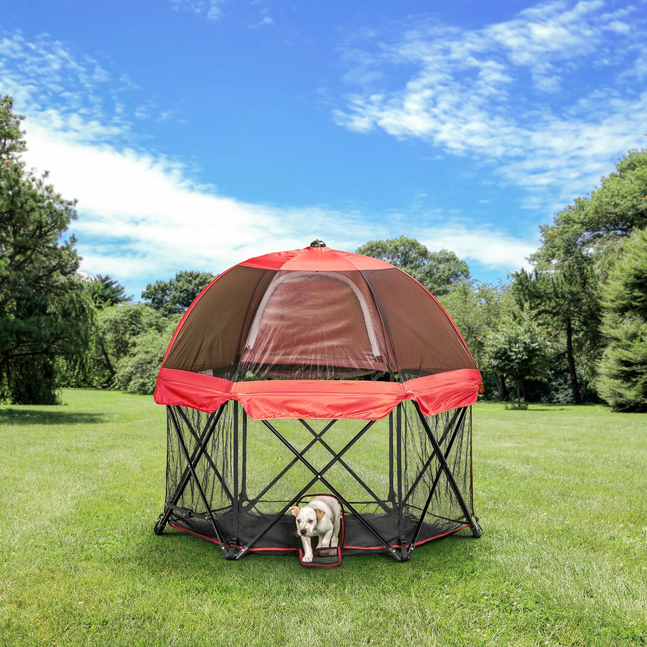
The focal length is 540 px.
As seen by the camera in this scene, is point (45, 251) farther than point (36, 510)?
Yes

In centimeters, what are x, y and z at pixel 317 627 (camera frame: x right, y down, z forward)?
(-3, 160, 287)

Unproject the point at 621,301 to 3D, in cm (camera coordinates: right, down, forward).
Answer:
(1021, -76, 1867)

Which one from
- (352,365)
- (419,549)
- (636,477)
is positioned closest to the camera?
(419,549)

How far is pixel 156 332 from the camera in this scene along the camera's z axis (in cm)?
3053

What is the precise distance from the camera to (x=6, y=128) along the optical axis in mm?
12422

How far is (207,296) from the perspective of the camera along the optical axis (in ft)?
14.8

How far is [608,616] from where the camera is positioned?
3018mm

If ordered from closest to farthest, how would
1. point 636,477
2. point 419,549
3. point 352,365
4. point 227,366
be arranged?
1. point 419,549
2. point 227,366
3. point 352,365
4. point 636,477

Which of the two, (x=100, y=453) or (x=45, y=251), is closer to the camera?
(x=100, y=453)

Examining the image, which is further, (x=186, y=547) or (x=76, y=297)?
(x=76, y=297)

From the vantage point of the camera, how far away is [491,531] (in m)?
4.47

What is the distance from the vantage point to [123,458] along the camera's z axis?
7.93 metres

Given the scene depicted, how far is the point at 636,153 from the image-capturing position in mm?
27688

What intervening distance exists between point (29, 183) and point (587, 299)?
67.8 ft

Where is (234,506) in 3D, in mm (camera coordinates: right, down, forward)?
(-609, 1255, 3736)

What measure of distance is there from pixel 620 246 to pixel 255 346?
71.6 feet

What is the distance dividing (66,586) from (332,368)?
308 cm

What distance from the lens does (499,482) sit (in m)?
6.37

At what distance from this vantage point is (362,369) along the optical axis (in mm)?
5684

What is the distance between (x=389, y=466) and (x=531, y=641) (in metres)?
3.80

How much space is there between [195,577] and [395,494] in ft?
6.92

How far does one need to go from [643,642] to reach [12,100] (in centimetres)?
1493
